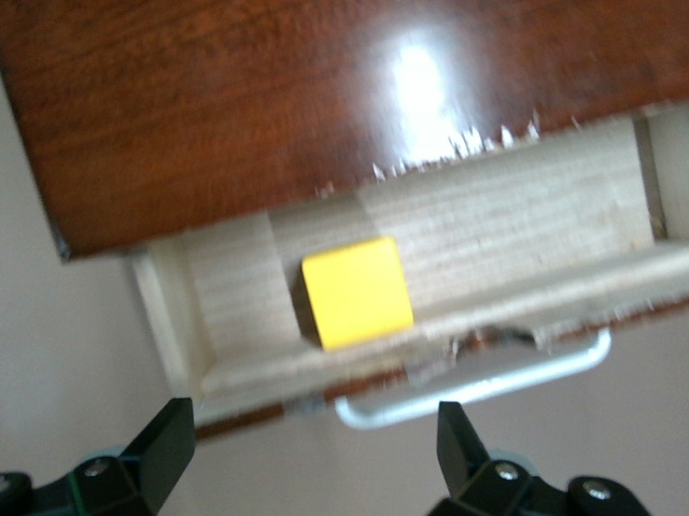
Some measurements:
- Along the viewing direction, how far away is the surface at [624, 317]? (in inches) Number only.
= 8.0
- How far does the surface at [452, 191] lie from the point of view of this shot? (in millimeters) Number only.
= 262
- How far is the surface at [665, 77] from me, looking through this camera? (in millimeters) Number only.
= 175
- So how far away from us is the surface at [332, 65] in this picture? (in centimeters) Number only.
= 16.8
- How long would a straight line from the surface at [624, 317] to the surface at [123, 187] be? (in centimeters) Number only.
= 23.8
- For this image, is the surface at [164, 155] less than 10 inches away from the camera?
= Yes.
